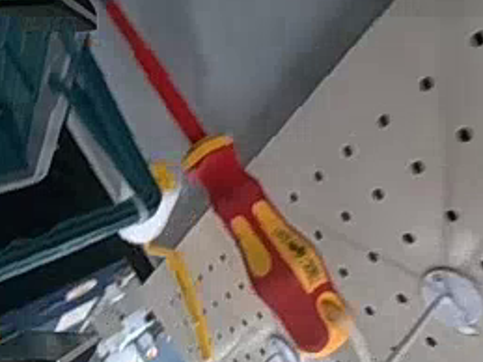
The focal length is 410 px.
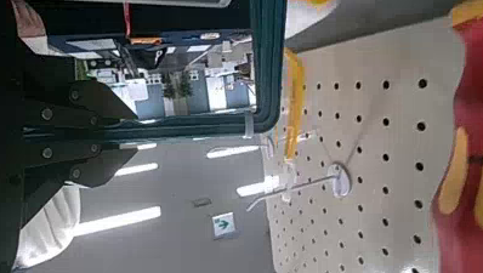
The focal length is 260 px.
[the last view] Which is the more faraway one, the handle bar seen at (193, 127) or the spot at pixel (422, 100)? Probably the spot at pixel (422, 100).
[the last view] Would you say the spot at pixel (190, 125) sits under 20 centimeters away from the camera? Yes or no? yes
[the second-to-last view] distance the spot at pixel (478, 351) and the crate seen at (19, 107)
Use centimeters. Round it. Roughly 36 centimeters in a straight line.
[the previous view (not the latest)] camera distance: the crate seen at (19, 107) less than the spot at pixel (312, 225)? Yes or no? no
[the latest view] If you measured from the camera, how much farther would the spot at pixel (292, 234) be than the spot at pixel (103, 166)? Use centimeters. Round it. I'd say 28 centimeters.
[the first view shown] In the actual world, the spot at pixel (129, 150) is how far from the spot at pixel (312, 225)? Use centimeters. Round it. Estimated: 12 centimeters.
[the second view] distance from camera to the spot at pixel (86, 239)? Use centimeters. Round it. I'd estimate 336 centimeters.
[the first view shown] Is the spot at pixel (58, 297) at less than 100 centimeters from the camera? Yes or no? no
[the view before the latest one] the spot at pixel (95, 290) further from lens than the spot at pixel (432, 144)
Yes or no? yes
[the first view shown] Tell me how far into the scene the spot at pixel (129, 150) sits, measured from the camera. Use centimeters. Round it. That's 26 centimeters.
